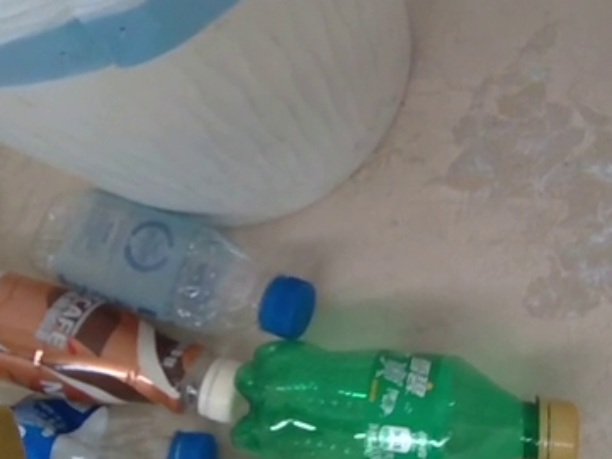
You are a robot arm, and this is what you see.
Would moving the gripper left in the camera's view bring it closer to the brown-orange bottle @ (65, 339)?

yes

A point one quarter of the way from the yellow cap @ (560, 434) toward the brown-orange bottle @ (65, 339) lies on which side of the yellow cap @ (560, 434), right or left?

left

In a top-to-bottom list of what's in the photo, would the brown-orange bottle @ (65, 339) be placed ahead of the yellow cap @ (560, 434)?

yes

